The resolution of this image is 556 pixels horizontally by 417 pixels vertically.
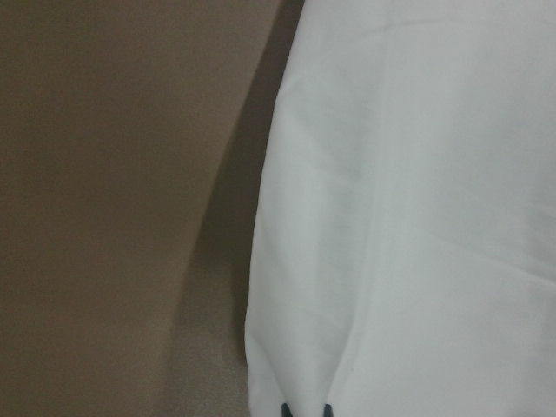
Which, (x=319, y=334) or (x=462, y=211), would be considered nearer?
(x=319, y=334)

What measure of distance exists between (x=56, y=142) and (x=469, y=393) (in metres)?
0.245

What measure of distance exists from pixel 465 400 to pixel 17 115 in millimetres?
263

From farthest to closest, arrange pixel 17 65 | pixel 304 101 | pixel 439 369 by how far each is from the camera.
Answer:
pixel 439 369 > pixel 304 101 > pixel 17 65

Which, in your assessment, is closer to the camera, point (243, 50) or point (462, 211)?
point (243, 50)

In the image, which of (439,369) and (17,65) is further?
(439,369)

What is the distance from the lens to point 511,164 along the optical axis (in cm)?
20.7

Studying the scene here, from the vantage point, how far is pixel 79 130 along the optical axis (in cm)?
16.2

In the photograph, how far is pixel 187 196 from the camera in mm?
174

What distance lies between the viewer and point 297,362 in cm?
15.7

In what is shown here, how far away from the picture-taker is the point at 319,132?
0.619 ft

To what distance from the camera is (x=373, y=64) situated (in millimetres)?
194

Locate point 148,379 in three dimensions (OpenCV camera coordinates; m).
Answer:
(-0.057, 0.075, 0.179)

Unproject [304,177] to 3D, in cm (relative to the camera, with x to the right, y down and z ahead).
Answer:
(1.2, -1.5, 18.5)

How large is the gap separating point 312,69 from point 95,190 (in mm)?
108

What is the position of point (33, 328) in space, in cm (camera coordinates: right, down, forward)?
(-10.1, 4.9, 16.6)

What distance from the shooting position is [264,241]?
180 millimetres

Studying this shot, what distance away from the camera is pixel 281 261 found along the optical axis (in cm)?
17.5

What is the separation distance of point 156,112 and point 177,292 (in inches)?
3.05

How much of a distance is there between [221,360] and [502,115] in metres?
0.182

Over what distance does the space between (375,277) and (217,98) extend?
11.4cm

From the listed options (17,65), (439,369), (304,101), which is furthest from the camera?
(439,369)

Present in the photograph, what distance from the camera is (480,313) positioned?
0.221 meters
